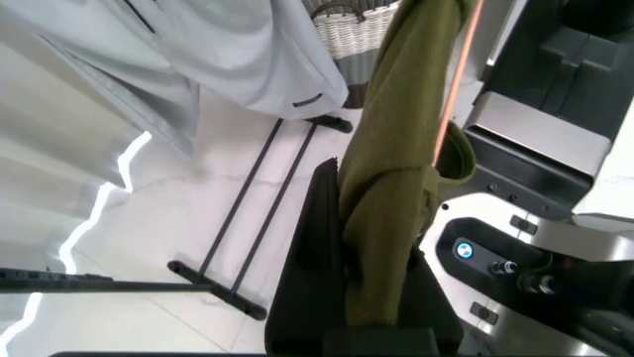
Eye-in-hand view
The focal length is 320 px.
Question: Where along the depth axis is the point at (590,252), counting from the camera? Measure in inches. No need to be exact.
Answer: 12

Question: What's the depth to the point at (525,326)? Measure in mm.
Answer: 304

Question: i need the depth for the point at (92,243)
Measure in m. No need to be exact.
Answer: 1.26

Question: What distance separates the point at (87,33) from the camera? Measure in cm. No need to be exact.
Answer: 55

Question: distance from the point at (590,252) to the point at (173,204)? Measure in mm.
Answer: 1258

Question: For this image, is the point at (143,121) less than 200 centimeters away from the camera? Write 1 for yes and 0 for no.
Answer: 1

